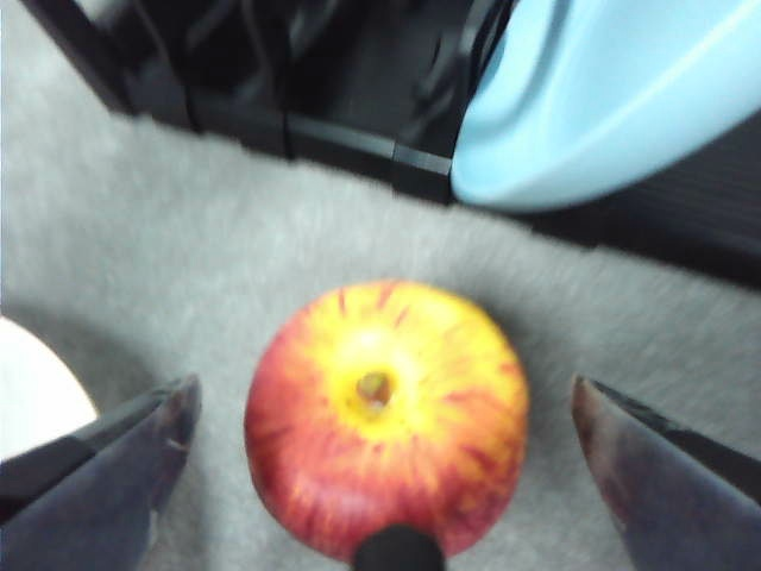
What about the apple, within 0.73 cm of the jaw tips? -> no
